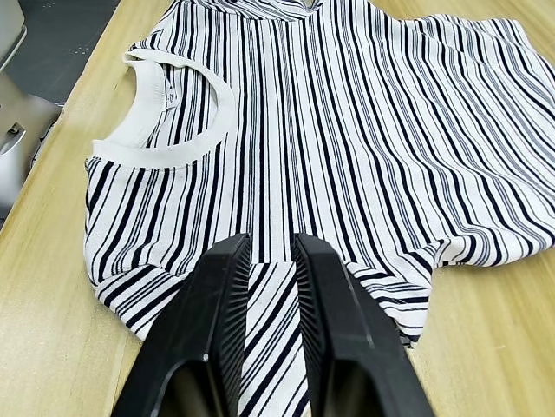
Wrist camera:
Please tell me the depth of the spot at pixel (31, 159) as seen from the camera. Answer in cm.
Around 19.5 cm.
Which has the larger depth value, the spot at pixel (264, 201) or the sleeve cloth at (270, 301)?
The spot at pixel (264, 201) is farther.
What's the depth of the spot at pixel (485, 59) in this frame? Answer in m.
0.268 m from the camera.
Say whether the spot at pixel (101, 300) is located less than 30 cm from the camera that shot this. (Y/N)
Y
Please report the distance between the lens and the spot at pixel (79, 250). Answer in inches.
Approximately 6.3 in.
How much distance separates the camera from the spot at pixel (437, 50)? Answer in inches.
Roughly 10.7 in from the viewpoint.
